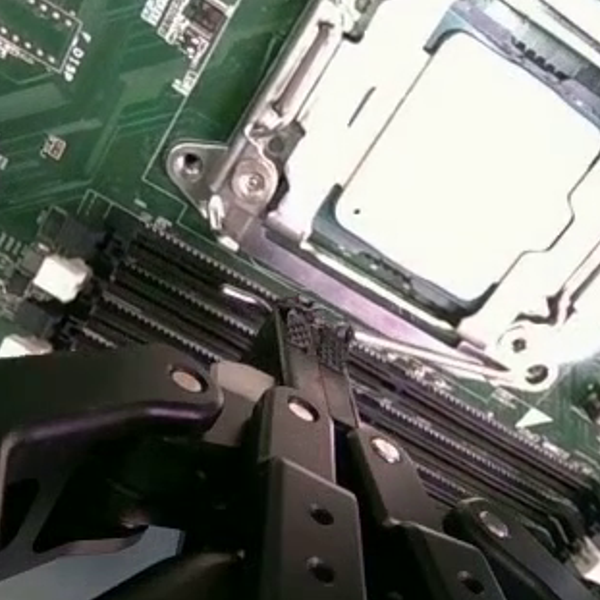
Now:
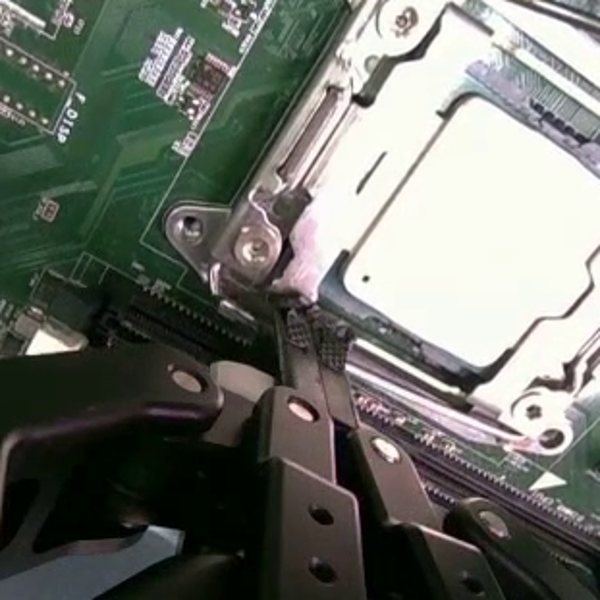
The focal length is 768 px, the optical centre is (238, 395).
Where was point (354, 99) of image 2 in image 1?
[344, 36]
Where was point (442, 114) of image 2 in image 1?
[429, 50]
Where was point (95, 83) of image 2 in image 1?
[100, 23]
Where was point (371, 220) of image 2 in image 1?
[362, 154]
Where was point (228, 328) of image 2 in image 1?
[227, 265]
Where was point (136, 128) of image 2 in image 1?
[138, 66]
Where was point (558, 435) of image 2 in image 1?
[543, 370]
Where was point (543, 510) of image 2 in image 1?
[529, 446]
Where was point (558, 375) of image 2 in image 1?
[542, 309]
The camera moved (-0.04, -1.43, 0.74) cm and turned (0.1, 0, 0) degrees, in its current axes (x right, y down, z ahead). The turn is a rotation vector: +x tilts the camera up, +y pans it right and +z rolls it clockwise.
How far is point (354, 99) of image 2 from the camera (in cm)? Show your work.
In image 1: (344, 36)
Lens distortion: small
With the camera's turn undone = (344, 36) rotated by (-0.1, 0, 0) degrees = (344, 38)
Shift in y = 38 - 99 = -61 px
Pixels from centre = 38 - 395 = -357 px
Depth = (focal length × move down - pixels from centre × move ahead) / shift = (768 × (-1.43) - (-357) × 0.74) / (-61) = (-1098.24 - (-264.18)) / (-61) = -834.06 / (-61) = 13.7 cm
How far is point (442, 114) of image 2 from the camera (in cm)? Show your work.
In image 1: (429, 50)
Lens distortion: small
With the camera's turn undone = (429, 50) rotated by (-0.1, 0, 0) degrees = (429, 52)
Shift in y = 52 - 114 = -62 px
Pixels from centre = 52 - 395 = -343 px
Depth = (focal length × move down - pixels from centre × move ahead) / shift = (768 × (-1.43) - (-343) × 0.74) / (-62) = (-1098.24 - (-253.82)) / (-62) = -844.42 / (-62) = 13.6 cm
